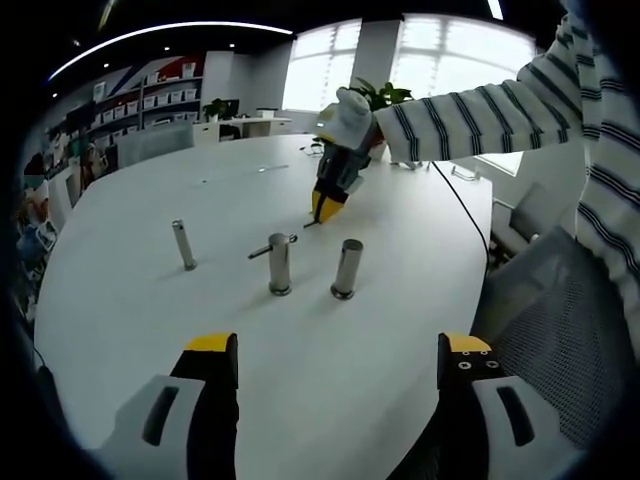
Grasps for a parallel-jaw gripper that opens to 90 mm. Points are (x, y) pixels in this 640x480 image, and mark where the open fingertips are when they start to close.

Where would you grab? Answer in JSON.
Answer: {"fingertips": [[320, 257], [375, 281]]}

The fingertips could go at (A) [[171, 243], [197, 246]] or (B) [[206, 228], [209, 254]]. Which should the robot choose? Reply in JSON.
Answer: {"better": "A", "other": "misses"}

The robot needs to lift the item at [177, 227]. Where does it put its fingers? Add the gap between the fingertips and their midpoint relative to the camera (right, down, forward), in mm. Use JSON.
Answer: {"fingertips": [[170, 249], [196, 240]], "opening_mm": 36, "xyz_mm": [-173, 1, 200]}

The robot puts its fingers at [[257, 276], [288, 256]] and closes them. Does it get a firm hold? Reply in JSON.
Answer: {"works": false, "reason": "too_narrow"}

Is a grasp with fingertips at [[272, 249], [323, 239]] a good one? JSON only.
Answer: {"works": false, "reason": "misses"}

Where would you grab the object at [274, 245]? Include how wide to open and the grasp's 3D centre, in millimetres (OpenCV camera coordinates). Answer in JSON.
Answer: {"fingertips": [[238, 286], [303, 248]], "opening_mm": 82, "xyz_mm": [-57, 21, 198]}

